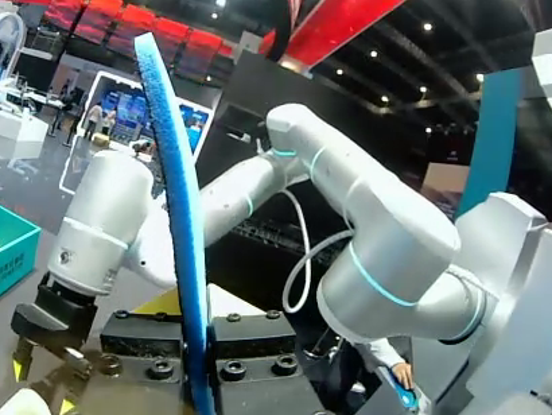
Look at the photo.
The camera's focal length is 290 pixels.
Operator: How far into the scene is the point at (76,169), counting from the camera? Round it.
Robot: 4.2 metres, roughly.
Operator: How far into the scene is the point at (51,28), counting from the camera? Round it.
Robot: 4.1 metres, roughly.
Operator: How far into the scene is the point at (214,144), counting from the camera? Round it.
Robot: 2.3 metres, roughly.
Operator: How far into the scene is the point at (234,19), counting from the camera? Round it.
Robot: 5.4 metres, roughly.
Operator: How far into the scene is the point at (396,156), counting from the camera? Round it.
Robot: 2.8 metres, roughly.
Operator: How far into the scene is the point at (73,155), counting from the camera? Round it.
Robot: 4.5 metres, roughly.
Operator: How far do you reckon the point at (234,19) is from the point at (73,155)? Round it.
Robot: Just about 4.7 metres.
